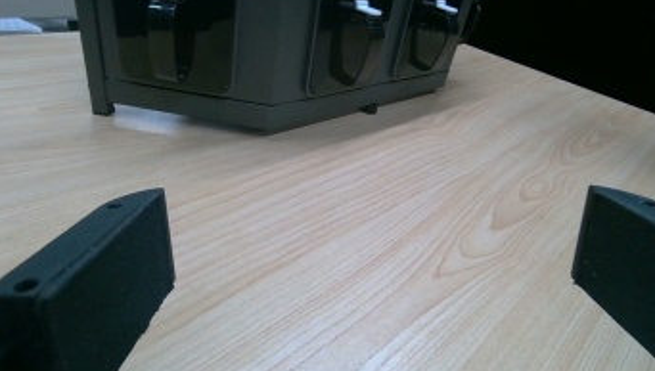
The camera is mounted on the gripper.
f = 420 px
sensor-to-point at (338, 364) distance: 0.18 m.
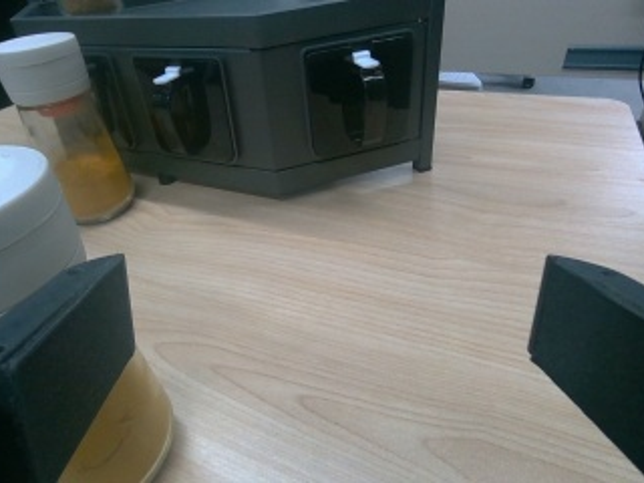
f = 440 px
sensor-to-point at (135, 180) distance: 0.45 m.
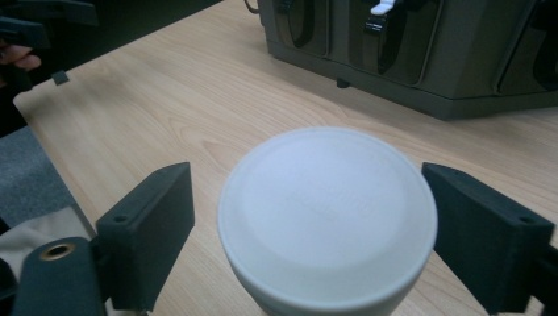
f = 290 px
sensor-to-point at (182, 29) distance: 0.65 m.
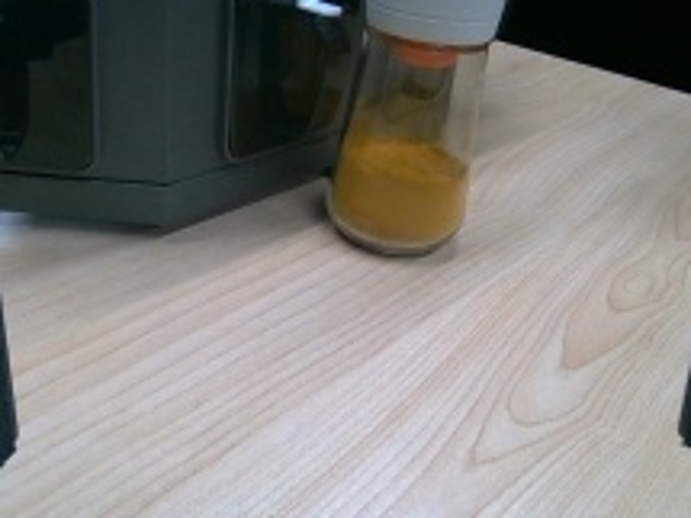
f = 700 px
sensor-to-point at (306, 236) distance: 0.35 m.
